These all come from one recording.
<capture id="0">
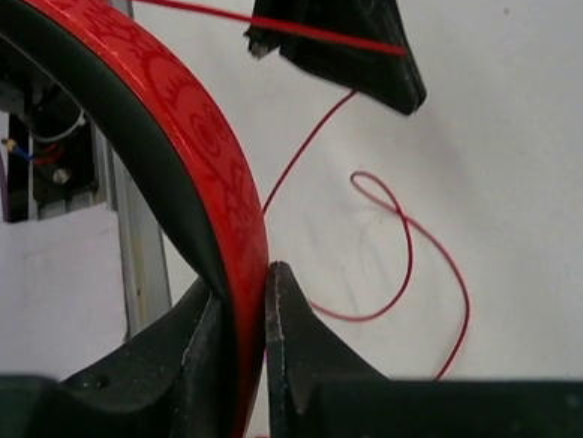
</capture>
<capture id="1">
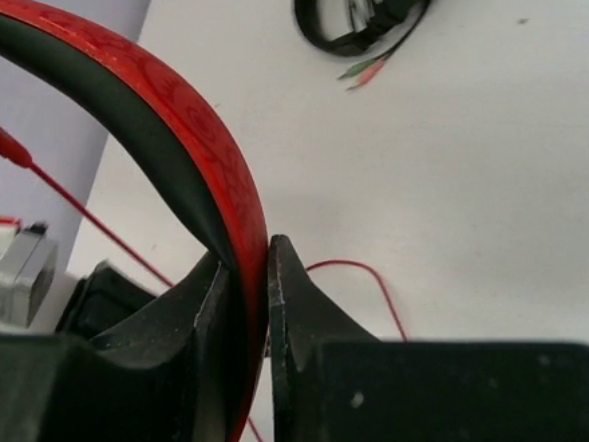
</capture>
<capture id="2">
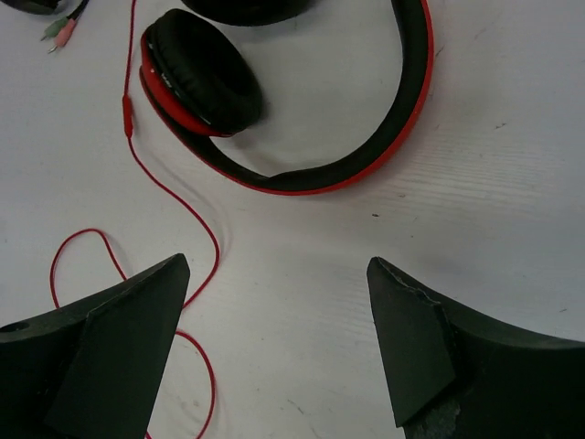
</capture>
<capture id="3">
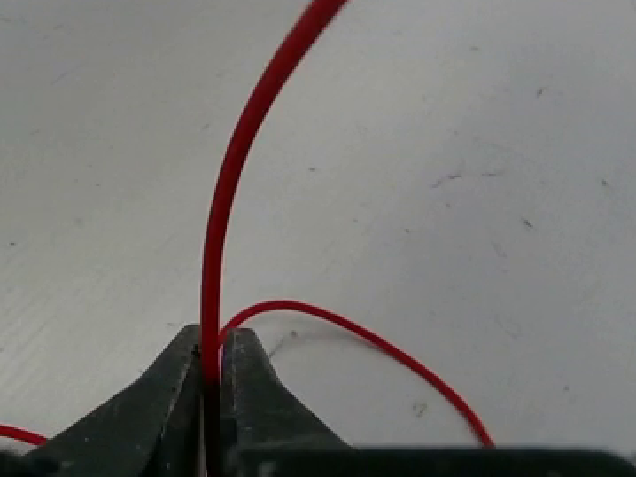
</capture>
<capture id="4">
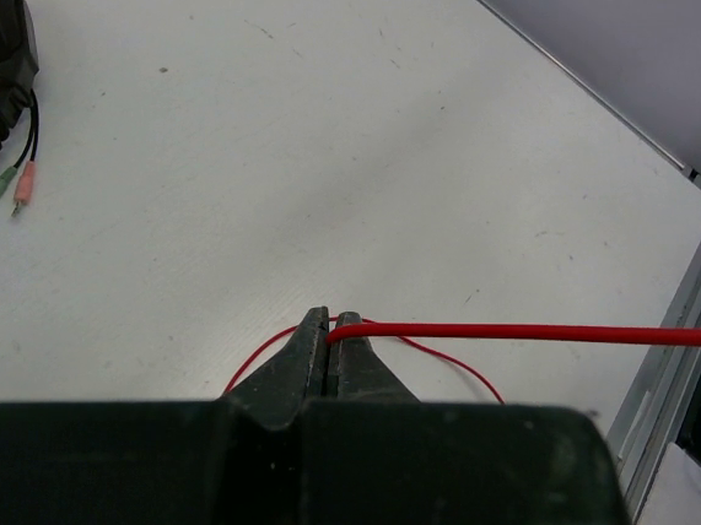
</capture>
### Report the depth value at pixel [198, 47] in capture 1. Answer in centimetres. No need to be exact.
The camera is 79 cm from pixel [198, 47] in capture 1.

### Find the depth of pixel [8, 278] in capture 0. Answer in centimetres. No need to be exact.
It's roughly 56 cm from the lens.

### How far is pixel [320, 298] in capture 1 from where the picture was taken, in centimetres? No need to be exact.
That's 10 cm.

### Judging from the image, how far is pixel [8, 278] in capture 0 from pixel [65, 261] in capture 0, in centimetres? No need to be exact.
Looks like 6 cm.

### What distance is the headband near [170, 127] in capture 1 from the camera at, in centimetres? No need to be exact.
It's 11 cm away.

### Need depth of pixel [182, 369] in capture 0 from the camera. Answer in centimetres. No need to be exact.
Estimated at 8 cm.

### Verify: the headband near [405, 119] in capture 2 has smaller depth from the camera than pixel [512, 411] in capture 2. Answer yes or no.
no

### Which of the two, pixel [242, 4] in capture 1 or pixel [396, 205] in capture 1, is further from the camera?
Pixel [242, 4] in capture 1, by depth.

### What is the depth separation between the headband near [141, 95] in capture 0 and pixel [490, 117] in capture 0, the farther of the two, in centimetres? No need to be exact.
Around 47 cm, I think.

